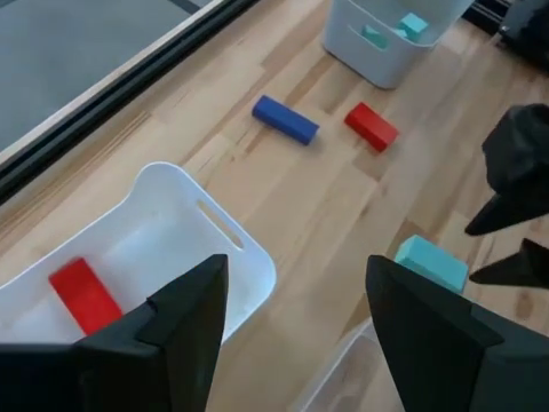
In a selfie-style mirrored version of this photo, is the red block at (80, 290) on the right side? yes
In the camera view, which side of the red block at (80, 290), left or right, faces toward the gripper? right
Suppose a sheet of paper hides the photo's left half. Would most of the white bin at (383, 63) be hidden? no
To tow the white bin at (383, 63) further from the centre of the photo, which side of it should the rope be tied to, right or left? right
